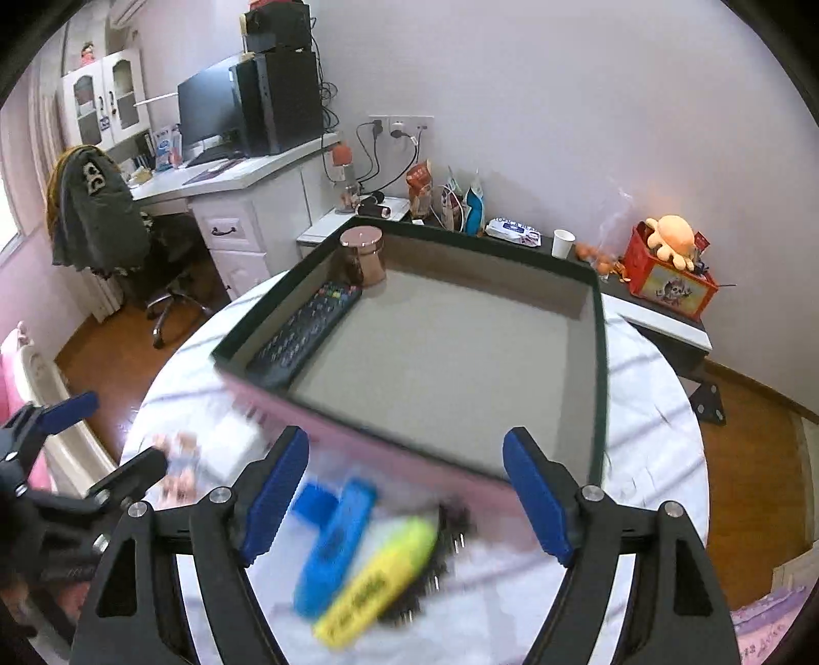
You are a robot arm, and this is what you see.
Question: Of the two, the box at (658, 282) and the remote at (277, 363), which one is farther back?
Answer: the box

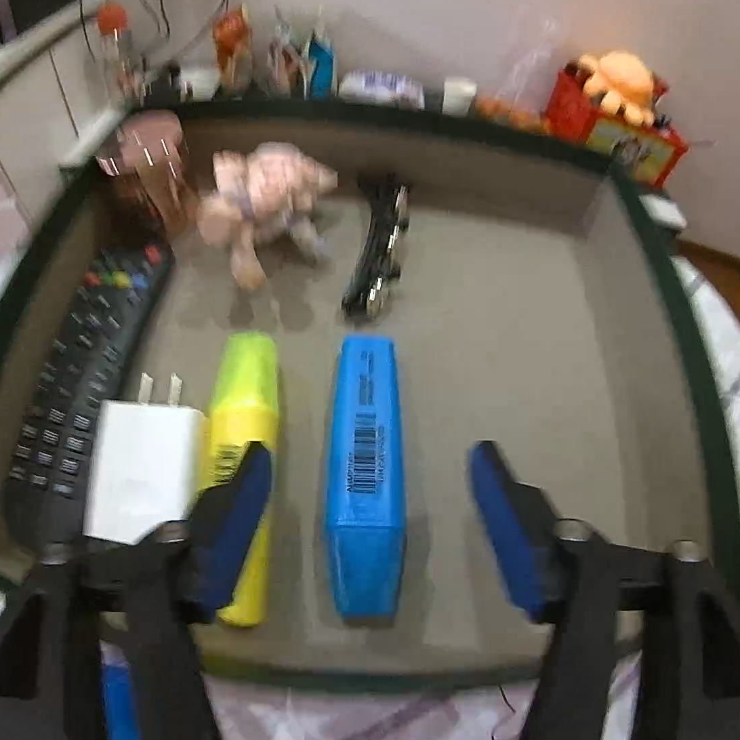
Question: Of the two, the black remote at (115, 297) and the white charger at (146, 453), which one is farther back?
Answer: the black remote

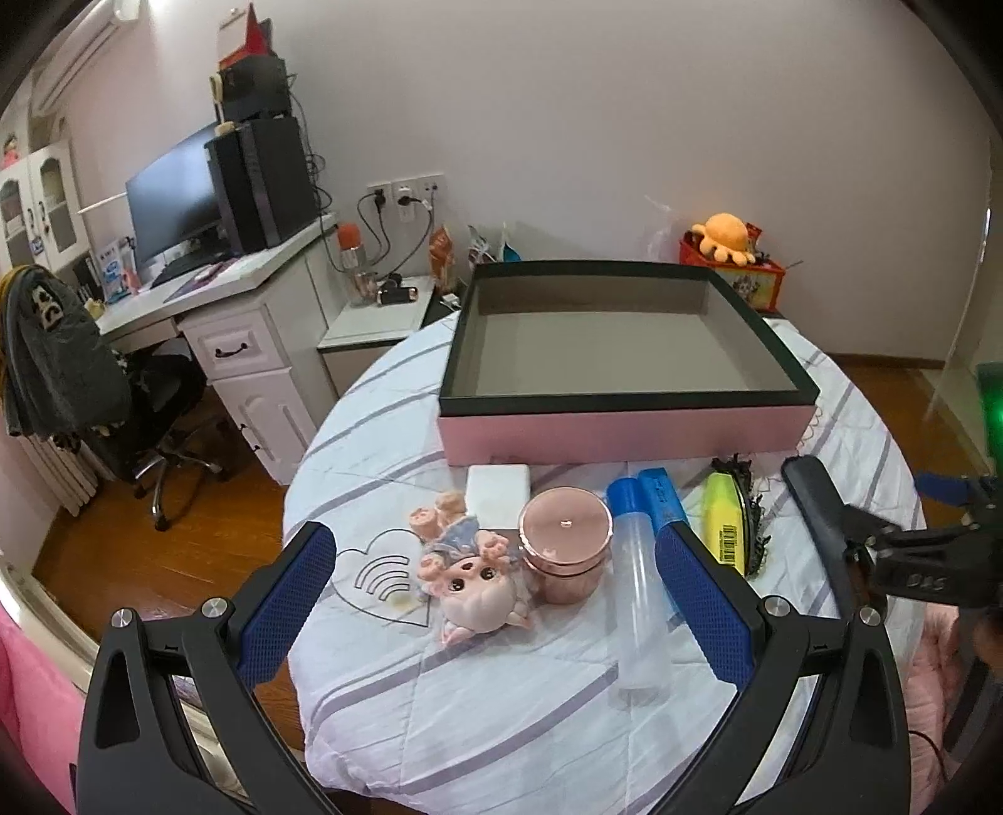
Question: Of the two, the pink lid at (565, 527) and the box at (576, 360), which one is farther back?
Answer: the box

